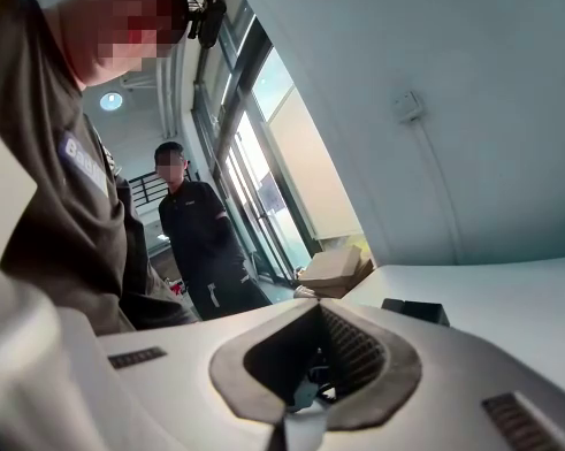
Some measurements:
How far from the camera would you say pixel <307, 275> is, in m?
0.773 m from the camera.
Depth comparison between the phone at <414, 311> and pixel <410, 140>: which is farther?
Probably pixel <410, 140>.
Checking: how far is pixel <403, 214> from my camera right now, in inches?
Estimated at 21.0 in.
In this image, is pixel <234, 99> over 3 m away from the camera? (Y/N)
N
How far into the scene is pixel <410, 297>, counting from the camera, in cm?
38.5 cm from the camera.
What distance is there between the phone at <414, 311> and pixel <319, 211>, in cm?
126.0 cm or so.
